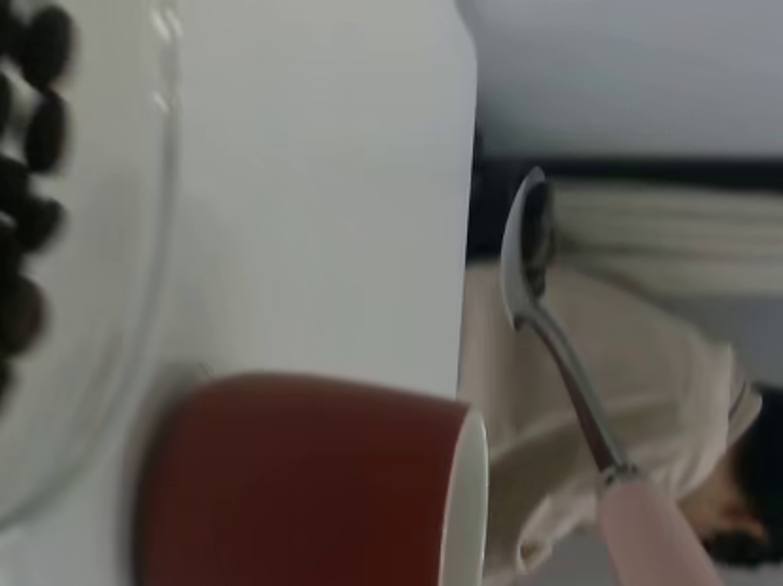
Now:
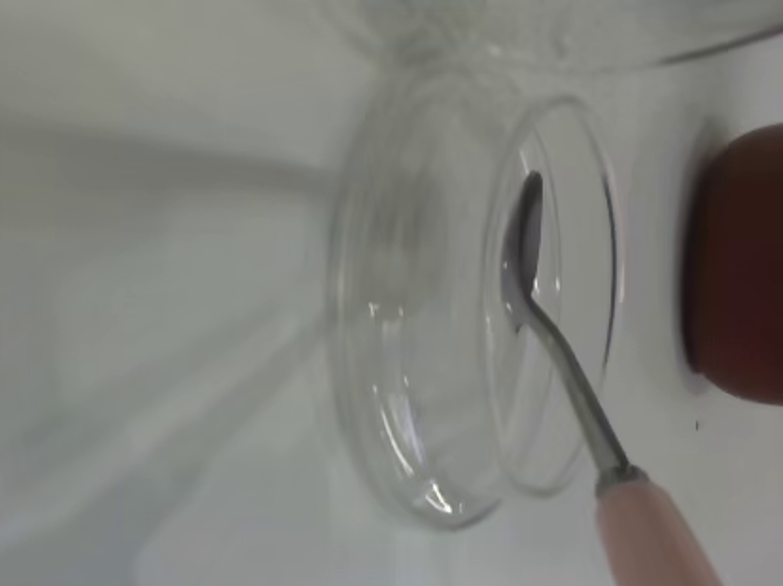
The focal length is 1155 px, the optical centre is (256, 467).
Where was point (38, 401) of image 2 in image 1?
out of view
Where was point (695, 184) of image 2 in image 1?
[155, 422]
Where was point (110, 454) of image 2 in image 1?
out of view
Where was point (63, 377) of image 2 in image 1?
out of view
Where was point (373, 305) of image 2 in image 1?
out of view
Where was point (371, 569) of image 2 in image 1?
out of view
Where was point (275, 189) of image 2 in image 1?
out of view
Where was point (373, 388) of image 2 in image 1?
out of view
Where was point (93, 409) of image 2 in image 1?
out of view
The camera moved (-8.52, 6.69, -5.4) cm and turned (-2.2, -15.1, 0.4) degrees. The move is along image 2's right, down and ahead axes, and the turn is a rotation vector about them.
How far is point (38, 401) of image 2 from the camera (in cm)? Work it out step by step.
In image 1: out of view, so can't triangulate
Depth ≈ 14.9 cm
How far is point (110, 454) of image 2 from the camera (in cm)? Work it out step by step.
In image 1: out of view, so can't triangulate
Depth ≈ 16.1 cm
